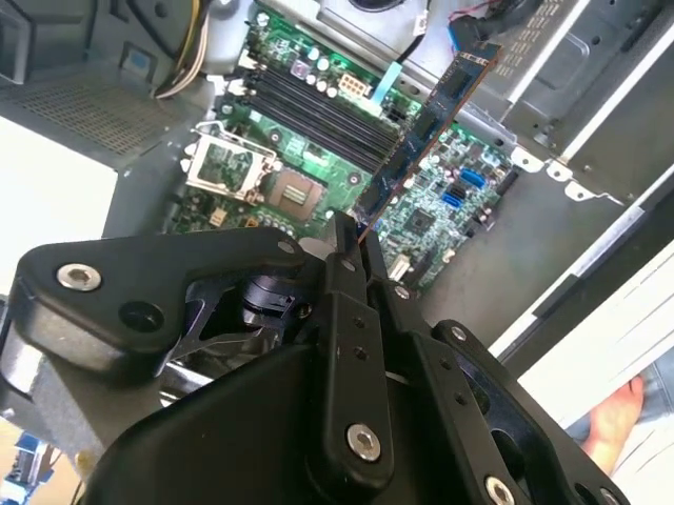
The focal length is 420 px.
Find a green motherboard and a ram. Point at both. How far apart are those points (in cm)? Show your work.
Green motherboard: at (443, 209), depth ≈ 37.2 cm
Ram: at (425, 121), depth ≈ 14.5 cm
Difference in the image plane ≈ 6.5 cm
Depth difference = 37.2 - 14.5 = 22.7 cm
Distance = sqrt(difference in the image plane^2 + depth difference^2) = sqrt(6.5^2 + 22.7^2) = 23.6 cm
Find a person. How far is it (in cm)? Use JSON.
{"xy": [621, 421], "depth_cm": 86.5}
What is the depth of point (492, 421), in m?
0.098
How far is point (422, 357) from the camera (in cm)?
8.9
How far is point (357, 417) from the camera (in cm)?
6.7
